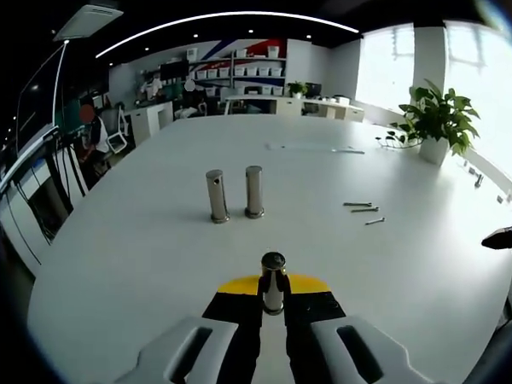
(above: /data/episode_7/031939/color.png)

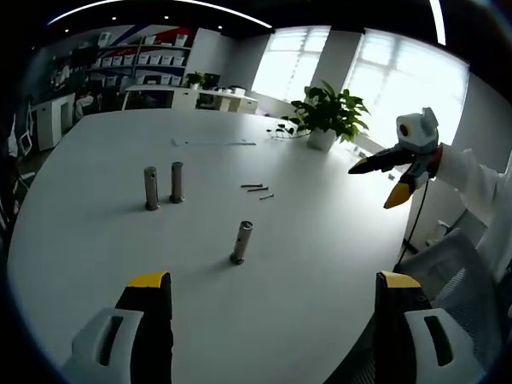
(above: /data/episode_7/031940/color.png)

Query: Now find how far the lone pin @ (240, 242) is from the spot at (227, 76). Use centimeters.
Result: 575.1 cm
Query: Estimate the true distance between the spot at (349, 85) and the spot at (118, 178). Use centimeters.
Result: 297.5 cm
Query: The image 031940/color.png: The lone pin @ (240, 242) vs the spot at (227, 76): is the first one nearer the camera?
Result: yes
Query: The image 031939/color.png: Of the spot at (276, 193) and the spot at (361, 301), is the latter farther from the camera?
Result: no
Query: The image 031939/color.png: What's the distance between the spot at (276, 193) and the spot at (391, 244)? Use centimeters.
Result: 19.0 cm
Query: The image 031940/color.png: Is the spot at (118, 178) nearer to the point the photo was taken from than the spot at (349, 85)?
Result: yes
